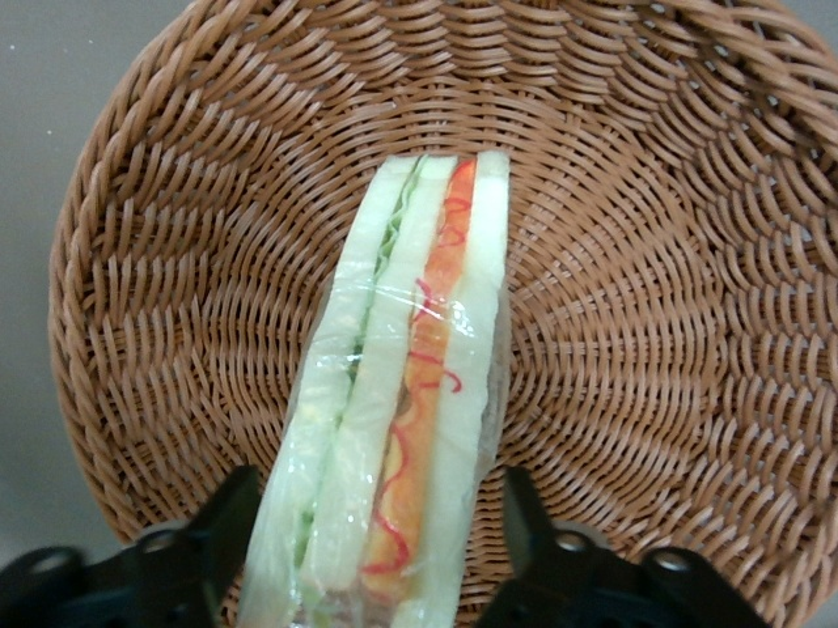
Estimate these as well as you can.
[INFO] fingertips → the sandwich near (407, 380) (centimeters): 5.2
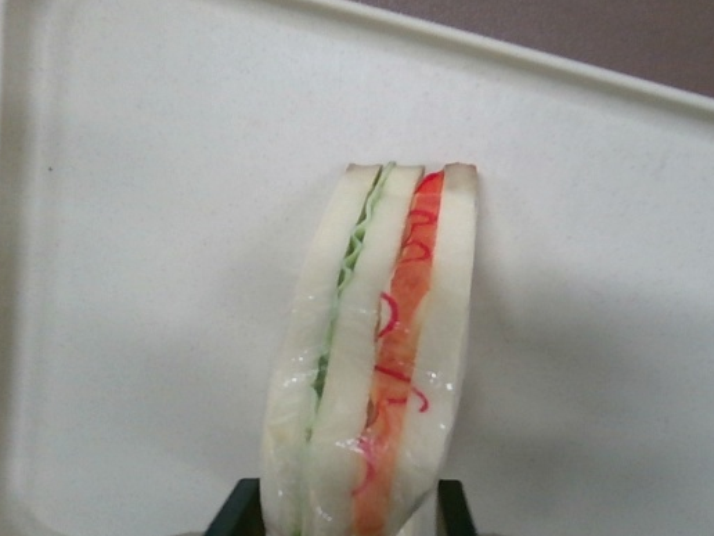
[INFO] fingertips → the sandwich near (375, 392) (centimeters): 4.6
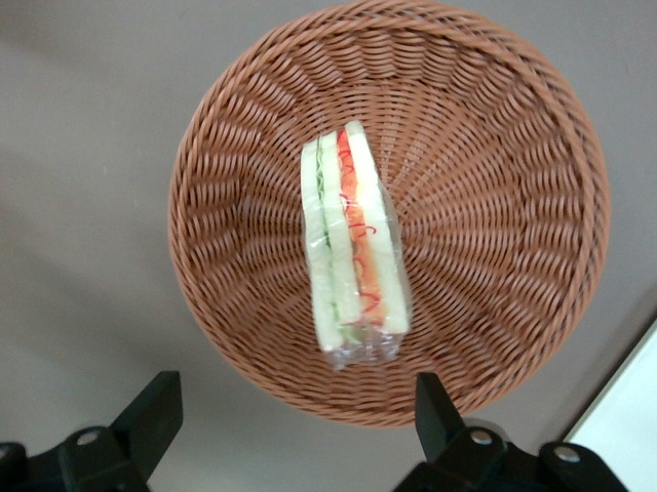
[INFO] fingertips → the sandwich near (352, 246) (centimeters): 8.5
